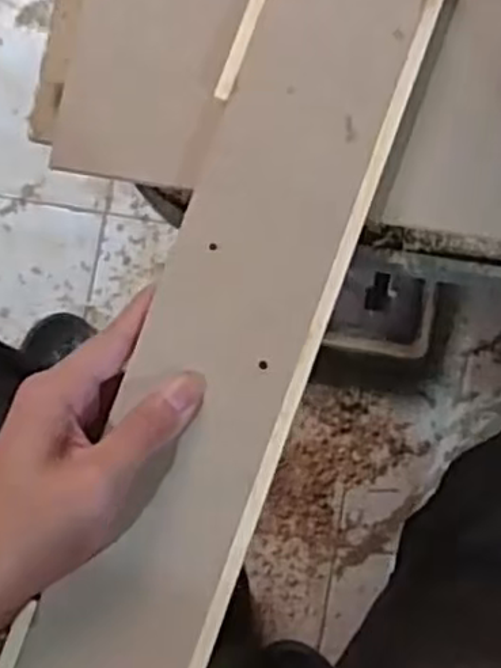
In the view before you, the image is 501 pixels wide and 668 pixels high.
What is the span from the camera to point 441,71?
15.39 inches

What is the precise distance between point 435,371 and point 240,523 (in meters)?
0.592

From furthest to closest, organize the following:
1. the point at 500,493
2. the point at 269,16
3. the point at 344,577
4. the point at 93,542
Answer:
the point at 344,577 → the point at 500,493 → the point at 269,16 → the point at 93,542

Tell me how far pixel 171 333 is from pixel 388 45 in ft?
0.509

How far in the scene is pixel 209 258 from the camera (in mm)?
364

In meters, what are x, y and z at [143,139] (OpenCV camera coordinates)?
(-0.048, -0.087, 0.384)

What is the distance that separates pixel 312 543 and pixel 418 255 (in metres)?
0.539

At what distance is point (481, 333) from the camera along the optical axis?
0.909m

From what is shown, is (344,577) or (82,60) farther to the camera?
(344,577)

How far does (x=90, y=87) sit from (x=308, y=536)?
60.3cm

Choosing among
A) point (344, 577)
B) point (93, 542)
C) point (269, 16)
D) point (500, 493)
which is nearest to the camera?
point (93, 542)

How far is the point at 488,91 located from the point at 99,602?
0.277 meters

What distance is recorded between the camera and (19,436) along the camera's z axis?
33.4 centimetres

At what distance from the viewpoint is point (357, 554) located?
0.880 m

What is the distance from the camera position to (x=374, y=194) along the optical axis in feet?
1.215

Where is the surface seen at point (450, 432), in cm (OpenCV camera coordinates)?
(20.5, 10.2, 89.4)

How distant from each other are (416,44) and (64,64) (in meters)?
0.157

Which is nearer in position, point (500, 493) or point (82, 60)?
point (82, 60)

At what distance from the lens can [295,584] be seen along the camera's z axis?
2.873ft

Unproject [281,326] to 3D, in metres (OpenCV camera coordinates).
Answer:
(0.013, -0.003, 0.360)

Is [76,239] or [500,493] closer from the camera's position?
[500,493]

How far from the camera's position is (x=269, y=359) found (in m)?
0.359

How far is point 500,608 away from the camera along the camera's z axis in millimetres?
518
